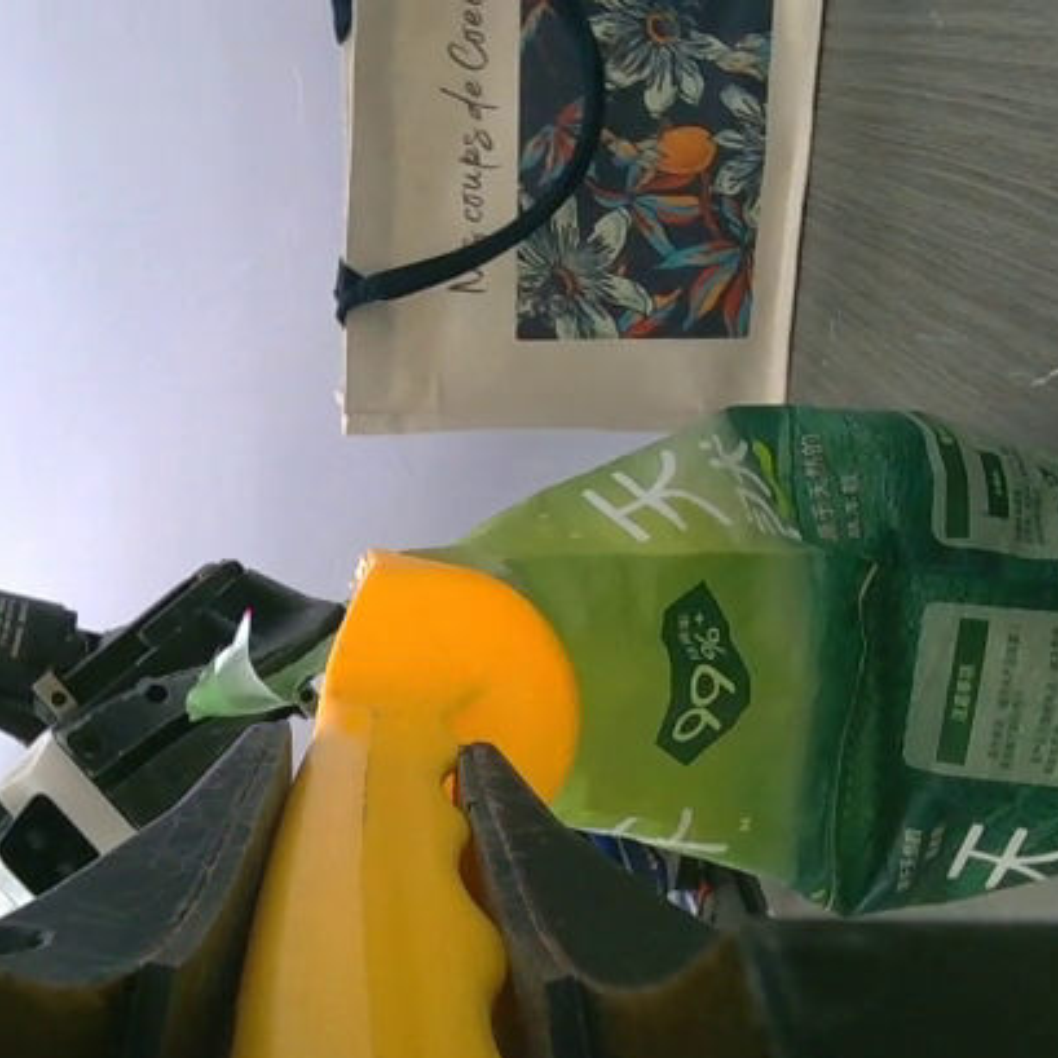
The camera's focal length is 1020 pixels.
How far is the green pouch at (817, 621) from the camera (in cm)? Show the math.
Real size ≈ 13.3 cm
Endpoints: (817, 410), (817, 901)
Size in pixels = 901 - 410 = 491 px
Distance from the camera = focal length * real size / size in pixels = 1020 * 13.3 / 491 = 27.6 cm
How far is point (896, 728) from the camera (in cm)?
25.6
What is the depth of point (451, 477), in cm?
91.3
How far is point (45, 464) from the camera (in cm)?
89.3
